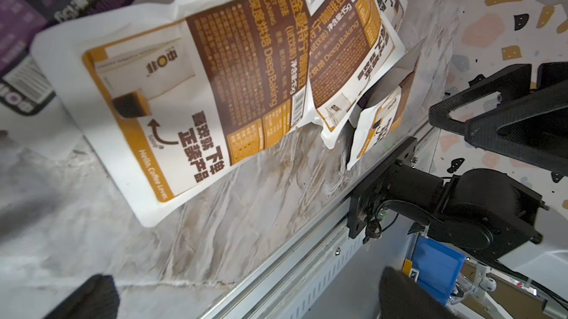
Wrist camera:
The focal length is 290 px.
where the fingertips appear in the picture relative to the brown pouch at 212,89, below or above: below
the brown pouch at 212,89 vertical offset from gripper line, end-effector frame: up: 46 millimetres
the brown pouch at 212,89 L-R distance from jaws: left: 15 millimetres
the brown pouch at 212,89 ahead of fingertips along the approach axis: 53 millimetres
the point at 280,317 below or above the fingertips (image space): below
